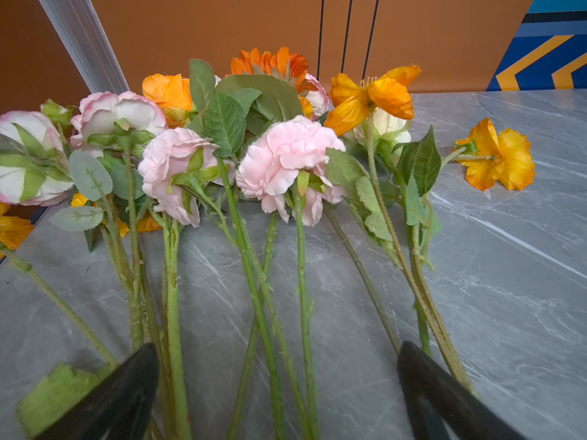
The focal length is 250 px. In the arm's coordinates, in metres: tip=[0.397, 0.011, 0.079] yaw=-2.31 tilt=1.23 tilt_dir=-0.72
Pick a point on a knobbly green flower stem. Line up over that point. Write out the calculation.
Knobbly green flower stem: at (276, 396)
Going straight down, the gripper lands at: (280, 390)
Error right in the picture: about -0.002 m
Error up in the picture: about -0.003 m
Picture right, in the arm's axes = (cos(yaw), sin(yaw)) = (cos(-2.31), sin(-2.31)) = (-0.674, -0.739)
Picture up, in the arm's axes = (-sin(yaw), cos(yaw)) = (0.739, -0.674)
Move = error right * picture right + error up * picture up = -0.002 * (-0.674, -0.739) + (-0.003) * (0.739, -0.674) = (-0.001, 0.004) m
New position = tip + move = (0.397, 0.011) + (-0.001, 0.004) = (0.396, 0.015) m
Length of the move = sqrt((-0.001)^2 + 0.004^2) = 0.004 m
Lined up before the move (within 0.02 m)? 0.004 < 0.02, so yes
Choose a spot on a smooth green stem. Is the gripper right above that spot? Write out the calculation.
Smooth green stem: at (298, 199)
Going straight down, the gripper lands at: (280, 390)
Error right in the picture: about 0.016 m
Error up in the picture: about 0.097 m
Picture right, in the arm's axes = (cos(yaw), sin(yaw)) = (cos(-2.31), sin(-2.31)) = (-0.674, -0.739)
Picture up, in the arm's axes = (-sin(yaw), cos(yaw)) = (0.739, -0.674)
Move = error right * picture right + error up * picture up = 0.016 * (-0.674, -0.739) + 0.097 * (0.739, -0.674) = (0.061, -0.077) m
New position = tip + move = (0.397, 0.011) + (0.061, -0.077) = (0.458, -0.066) m
Length of the move = sqrt(0.061^2 + (-0.077)^2) = 0.098 m
Lined up (within 0.02 m)? 0.098 >= 0.02, so no
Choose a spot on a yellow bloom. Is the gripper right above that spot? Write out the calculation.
Yellow bloom: at (511, 168)
Going straight down, the gripper lands at: (280, 390)
Error right in the picture: about 0.215 m
Error up in the picture: about 0.154 m
Picture right, in the arm's axes = (cos(yaw), sin(yaw)) = (cos(-2.31), sin(-2.31)) = (-0.674, -0.739)
Picture up, in the arm's axes = (-sin(yaw), cos(yaw)) = (0.739, -0.674)
Move = error right * picture right + error up * picture up = 0.215 * (-0.674, -0.739) + 0.154 * (0.739, -0.674) = (-0.031, -0.263) m
New position = tip + move = (0.397, 0.011) + (-0.031, -0.263) = (0.366, -0.252) m
Length of the move = sqrt((-0.031)^2 + (-0.263)^2) = 0.265 m
Lined up (within 0.02 m)? 0.265 >= 0.02, so no
